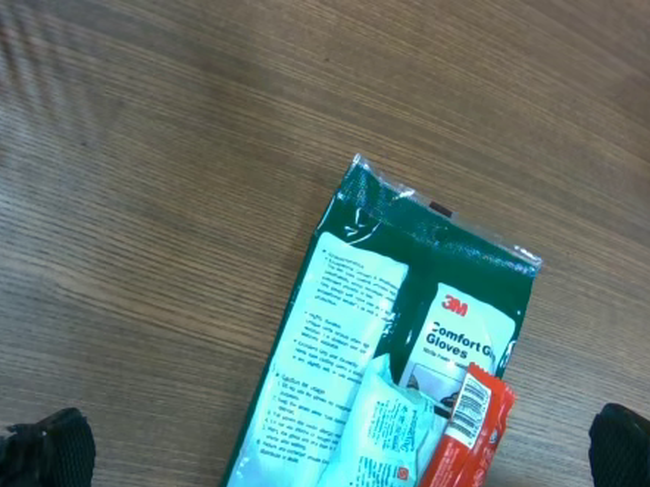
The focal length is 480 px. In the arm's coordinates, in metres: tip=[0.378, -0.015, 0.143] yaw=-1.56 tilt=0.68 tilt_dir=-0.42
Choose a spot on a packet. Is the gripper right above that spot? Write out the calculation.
Packet: pixel (411, 292)
Where the gripper would land: (241, 378)
Offset right in the image ≈ 0.088 m
Offset up in the image ≈ 0.046 m
Image right, in the arm's axes = (cos(yaw), sin(yaw)) = (cos(-1.56), sin(-1.56)) = (0.011, -1.000)
Image up, in the arm's axes = (-sin(yaw), cos(yaw)) = (1.000, 0.011)
Move = offset right × image right + offset up × image up = 0.088 × (0.011, -1.000) + 0.046 × (1.000, 0.011) = (0.047, -0.087) m
New position = tip + move = (0.378, -0.015) + (0.047, -0.087) = (0.425, -0.102) m
Distance to move = √(0.047² + (-0.087)²) = 0.099 m
Lined up (within 0.02 m)? 0.099 ≥ 0.02, so no
